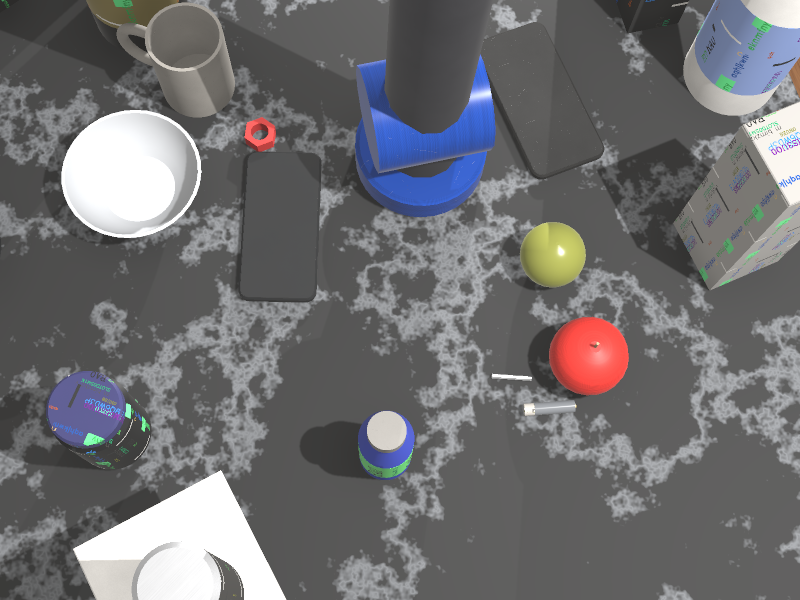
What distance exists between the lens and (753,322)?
3.246 feet

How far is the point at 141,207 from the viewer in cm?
100.4

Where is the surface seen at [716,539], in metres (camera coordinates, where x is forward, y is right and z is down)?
(0.933, 0.263, 0.199)

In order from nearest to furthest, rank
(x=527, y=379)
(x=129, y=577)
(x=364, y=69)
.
1. (x=129, y=577)
2. (x=364, y=69)
3. (x=527, y=379)

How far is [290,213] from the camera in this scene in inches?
39.42

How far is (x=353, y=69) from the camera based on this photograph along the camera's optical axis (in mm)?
1054

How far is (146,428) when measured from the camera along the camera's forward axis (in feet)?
3.025

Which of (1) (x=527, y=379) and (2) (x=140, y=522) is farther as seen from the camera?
(1) (x=527, y=379)

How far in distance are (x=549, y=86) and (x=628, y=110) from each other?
7.8cm

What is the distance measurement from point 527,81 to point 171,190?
34.3cm

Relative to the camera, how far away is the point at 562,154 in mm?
1024

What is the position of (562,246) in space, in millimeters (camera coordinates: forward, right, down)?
(946, 137, -45)

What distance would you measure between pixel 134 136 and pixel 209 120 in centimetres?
7.0

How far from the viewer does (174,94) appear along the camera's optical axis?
3.280 feet

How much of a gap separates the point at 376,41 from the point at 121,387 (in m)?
0.417

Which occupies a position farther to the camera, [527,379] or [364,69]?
[527,379]

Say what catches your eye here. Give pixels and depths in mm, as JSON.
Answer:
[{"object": "nut", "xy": [257, 127], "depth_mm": 1027}, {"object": "ball", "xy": [552, 254], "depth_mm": 946}]

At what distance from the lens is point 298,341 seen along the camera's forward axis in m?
0.975
